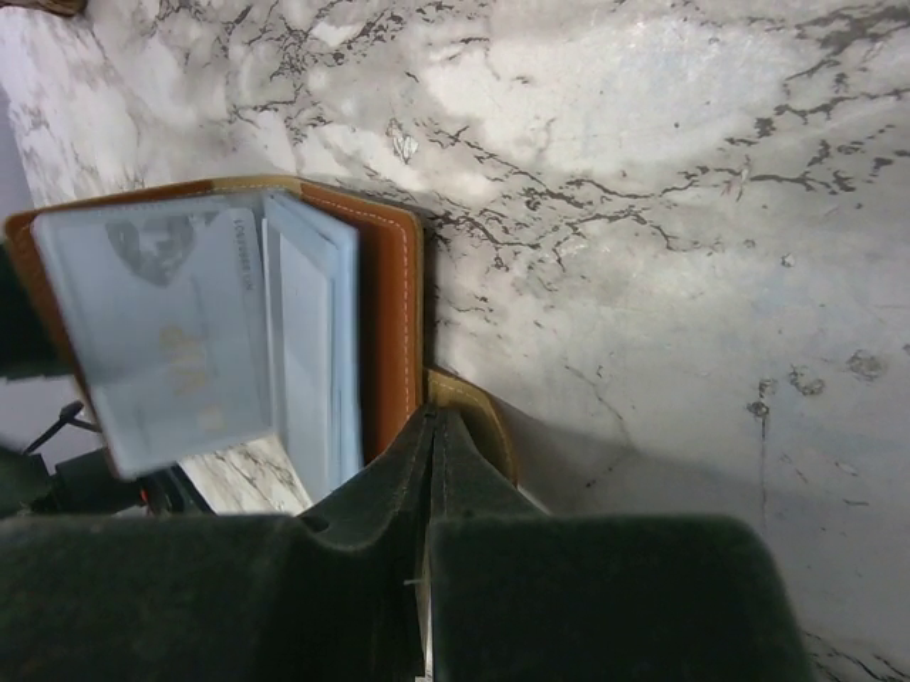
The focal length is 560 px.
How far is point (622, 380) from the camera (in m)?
0.110
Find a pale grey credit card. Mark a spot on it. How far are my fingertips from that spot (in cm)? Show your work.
Where the fingertips would meet: pixel (437, 418), depth ≈ 14.9 cm
Pale grey credit card: pixel (159, 287), depth ≈ 17.3 cm
Forward = object depth - fingertip depth = 17.3 - 14.9 = 2.4 cm
Right of the fingertips ≈ -8.8 cm
Down from the fingertips ≈ -3.7 cm
Straight-line distance = √(forward² + right² + down²) = √(2.4² + (-8.8)² + (-3.7)²) = 9.8 cm
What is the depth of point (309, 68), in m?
0.157
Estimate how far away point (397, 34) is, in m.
0.128
